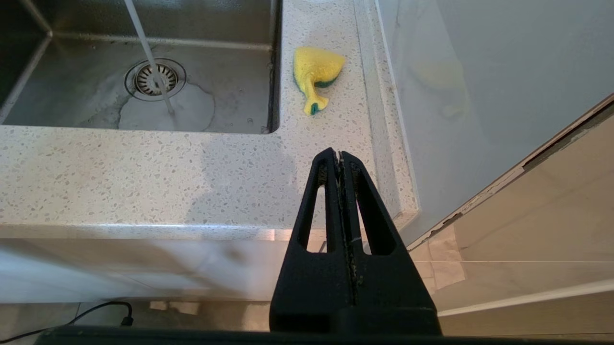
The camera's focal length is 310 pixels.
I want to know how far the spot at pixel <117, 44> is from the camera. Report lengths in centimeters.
roughly 63.7 cm
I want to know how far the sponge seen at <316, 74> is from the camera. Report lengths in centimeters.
roughly 33.8 cm
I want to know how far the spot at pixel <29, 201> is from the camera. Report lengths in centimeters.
roughly 26.0 cm
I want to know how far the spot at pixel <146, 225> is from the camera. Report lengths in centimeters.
roughly 26.1 cm
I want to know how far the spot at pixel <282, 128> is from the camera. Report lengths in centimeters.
roughly 32.4 cm
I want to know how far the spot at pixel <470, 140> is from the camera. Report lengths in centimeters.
roughly 19.5 cm
